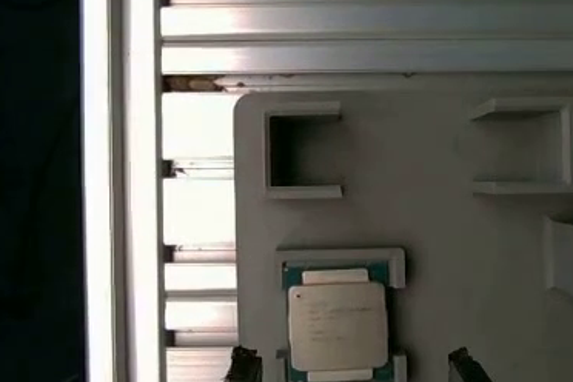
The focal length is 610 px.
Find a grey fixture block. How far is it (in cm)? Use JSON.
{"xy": [532, 130], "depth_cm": 27.7}
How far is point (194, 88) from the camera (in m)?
0.288
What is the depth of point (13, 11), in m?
1.119
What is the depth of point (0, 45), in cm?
111.8
